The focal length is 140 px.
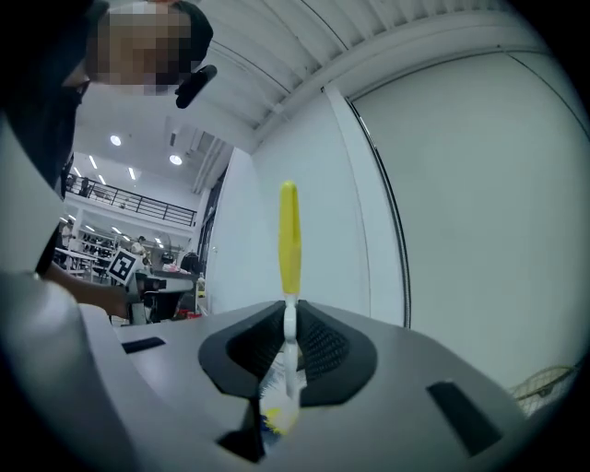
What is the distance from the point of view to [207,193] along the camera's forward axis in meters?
5.678

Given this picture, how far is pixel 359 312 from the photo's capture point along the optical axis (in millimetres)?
449

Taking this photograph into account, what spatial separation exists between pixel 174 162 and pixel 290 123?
20.152ft

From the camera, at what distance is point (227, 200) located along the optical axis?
2.030 m

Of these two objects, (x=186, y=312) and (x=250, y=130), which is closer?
(x=186, y=312)

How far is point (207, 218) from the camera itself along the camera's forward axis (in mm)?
4255

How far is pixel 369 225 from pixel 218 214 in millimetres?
2383

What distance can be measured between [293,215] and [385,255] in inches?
17.52

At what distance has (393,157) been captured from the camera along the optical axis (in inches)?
24.86

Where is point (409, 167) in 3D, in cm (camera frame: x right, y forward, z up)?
(58.7, 56.2, 33.9)

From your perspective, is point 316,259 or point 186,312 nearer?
point 316,259

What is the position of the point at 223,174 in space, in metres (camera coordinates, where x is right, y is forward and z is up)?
(-2.889, 4.907, 2.300)

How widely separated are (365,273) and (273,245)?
1.986ft

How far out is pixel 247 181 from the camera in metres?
1.566

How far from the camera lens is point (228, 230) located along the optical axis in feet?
5.416

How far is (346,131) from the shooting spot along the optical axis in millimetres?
642

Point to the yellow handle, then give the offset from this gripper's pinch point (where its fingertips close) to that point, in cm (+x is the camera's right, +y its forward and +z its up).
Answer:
[288, 241], offset (0.1, -0.6, 4.7)

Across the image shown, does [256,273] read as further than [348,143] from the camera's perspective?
Yes
